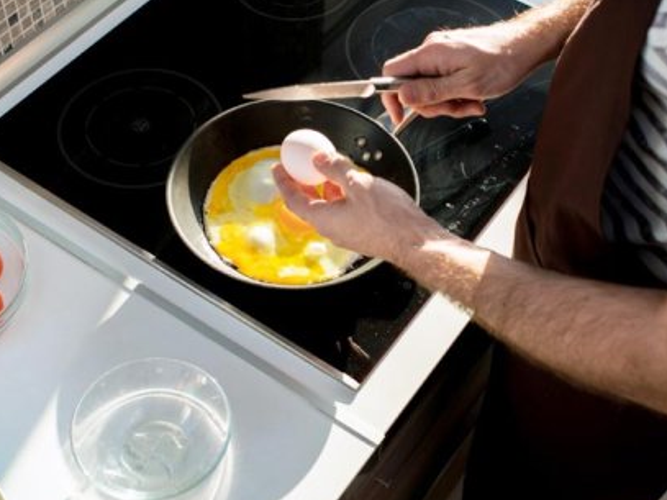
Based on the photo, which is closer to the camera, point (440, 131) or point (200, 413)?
point (200, 413)

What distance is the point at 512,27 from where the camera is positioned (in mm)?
1140

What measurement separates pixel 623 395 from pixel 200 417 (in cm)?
41

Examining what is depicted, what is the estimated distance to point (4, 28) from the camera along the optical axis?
4.04ft

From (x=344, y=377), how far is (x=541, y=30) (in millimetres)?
444

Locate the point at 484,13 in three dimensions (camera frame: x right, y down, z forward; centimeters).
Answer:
(21, -32, 137)

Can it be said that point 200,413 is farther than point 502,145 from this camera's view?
No

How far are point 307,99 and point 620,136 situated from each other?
16.9 inches

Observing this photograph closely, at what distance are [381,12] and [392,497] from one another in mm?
644

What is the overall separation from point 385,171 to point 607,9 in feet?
1.28

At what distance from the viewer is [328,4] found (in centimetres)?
138

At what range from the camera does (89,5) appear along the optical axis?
4.35 ft

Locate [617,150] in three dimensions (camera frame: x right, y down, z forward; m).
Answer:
(0.25, -0.09, 0.87)

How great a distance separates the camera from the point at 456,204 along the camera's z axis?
1.16 metres

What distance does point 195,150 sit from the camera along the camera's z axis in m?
1.15

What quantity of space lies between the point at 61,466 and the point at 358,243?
348 millimetres

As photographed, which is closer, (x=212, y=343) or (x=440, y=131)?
(x=212, y=343)

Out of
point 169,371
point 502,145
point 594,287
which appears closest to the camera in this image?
point 594,287

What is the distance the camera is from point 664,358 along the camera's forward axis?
0.76 meters

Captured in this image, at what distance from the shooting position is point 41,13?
4.19 feet

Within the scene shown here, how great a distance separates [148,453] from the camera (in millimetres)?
985

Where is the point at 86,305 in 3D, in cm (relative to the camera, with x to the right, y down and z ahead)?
(-26, 6, 106)

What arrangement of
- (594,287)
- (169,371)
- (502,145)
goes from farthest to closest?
(502,145) → (169,371) → (594,287)
